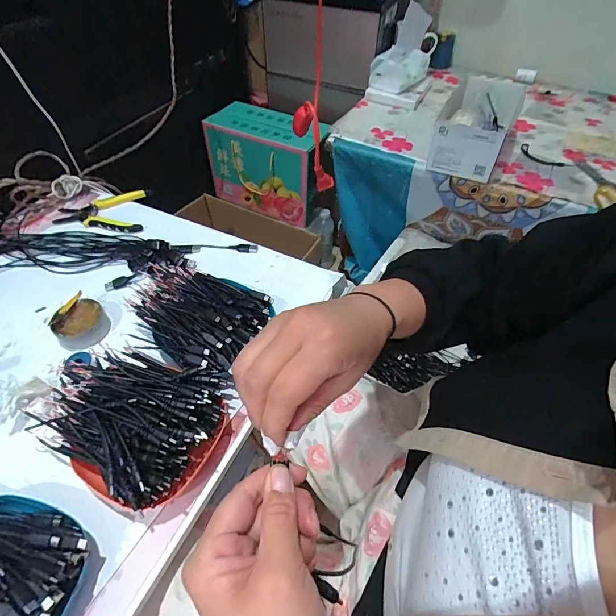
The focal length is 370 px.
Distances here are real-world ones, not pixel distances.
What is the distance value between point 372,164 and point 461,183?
0.600 feet

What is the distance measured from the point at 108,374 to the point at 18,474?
0.138 metres

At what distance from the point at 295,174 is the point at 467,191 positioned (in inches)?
17.08

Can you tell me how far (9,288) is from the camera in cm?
55.1

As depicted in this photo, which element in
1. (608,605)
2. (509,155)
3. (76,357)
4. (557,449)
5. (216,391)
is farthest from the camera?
(509,155)

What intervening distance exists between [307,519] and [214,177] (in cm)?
108.0

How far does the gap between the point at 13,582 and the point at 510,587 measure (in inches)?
13.69

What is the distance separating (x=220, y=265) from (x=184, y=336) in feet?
0.551

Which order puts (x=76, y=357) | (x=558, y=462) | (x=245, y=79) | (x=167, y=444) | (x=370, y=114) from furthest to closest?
(x=245, y=79) → (x=370, y=114) → (x=76, y=357) → (x=167, y=444) → (x=558, y=462)

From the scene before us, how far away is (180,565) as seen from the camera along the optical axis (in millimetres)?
369

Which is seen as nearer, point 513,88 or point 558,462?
point 558,462

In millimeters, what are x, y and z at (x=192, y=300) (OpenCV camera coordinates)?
(-146, -9, 468)

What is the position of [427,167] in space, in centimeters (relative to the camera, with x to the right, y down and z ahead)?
(23.7, -27.7, 73.3)

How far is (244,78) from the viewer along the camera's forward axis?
3.464 ft

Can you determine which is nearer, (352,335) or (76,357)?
(352,335)

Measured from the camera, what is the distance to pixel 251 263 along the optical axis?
1.910 feet

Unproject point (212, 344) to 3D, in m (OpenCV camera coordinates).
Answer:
(-0.112, 0.043, 0.433)

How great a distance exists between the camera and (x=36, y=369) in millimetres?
465

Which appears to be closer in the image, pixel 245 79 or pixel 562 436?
pixel 562 436

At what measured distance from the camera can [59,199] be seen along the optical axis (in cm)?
66.7

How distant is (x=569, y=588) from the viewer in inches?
6.98

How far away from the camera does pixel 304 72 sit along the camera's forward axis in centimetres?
98.5

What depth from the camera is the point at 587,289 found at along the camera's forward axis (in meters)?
0.278
